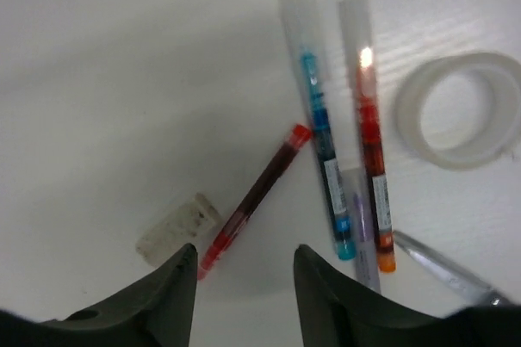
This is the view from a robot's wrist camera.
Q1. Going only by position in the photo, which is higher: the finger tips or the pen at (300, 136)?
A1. The pen at (300, 136) is higher in the photo.

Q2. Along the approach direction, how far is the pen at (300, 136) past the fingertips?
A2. Still 5.7 cm.

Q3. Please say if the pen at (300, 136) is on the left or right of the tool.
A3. Hmm, right.

